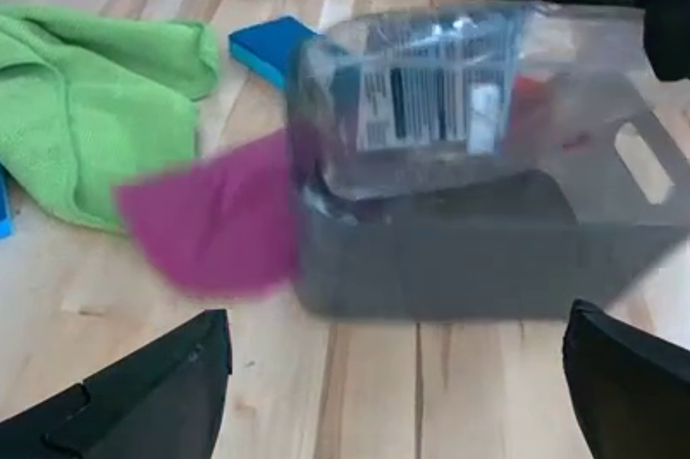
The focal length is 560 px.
**Question:** To point the jaws dead-on at the green cloth located at (78,112), how much should they move horizontally and vertically in the tool frame?
**Answer:** 18.2 centimeters left / 1.0 centimeters up

**Question:** Distance from the jaw tips to the red cloth located at (209,219) along the approach axis?
**Answer:** 19.9 centimeters

**Question:** Sideways adjustment for the red cloth located at (209,219)?
**Answer:** 9.1 centimeters left

**Question:** Give the along-axis distance from the fingertip plane to the green cloth located at (78,112).
**Answer:** 25.7 centimeters

